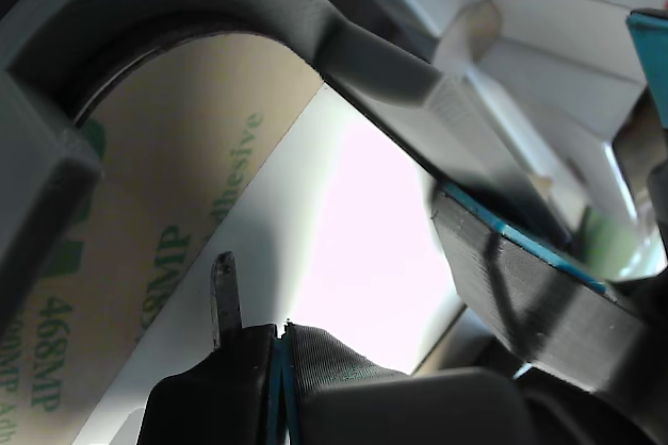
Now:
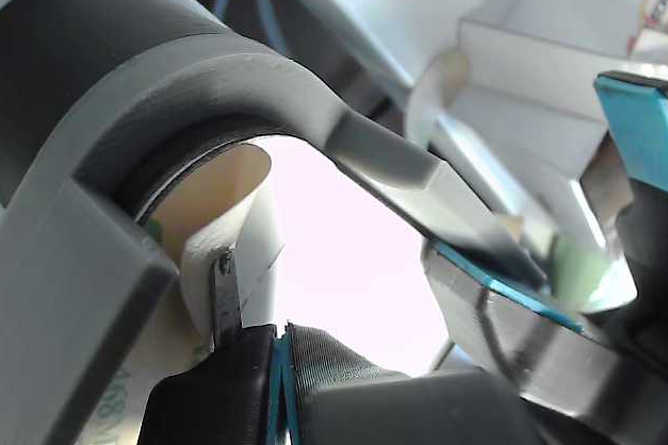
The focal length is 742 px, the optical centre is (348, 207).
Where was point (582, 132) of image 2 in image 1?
[617, 93]
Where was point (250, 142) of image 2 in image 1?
[218, 40]
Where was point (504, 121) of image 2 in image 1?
[535, 79]
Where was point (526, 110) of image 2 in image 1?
[559, 67]
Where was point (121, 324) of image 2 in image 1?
[31, 232]
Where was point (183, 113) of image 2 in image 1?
[141, 5]
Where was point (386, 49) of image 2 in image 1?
out of view
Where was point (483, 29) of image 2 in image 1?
out of view
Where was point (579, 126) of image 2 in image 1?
[613, 86]
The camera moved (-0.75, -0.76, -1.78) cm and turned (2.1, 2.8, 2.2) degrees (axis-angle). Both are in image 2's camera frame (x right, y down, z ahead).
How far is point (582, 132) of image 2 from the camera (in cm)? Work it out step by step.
Match in image 1: (617, 93)
Lens distortion: too large to triangulate
Estimated depth ≈ 30.6 cm
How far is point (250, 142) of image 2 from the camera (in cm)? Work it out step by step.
Match in image 1: (218, 40)
Lens distortion: too large to triangulate
Estimated depth ≈ 10.6 cm
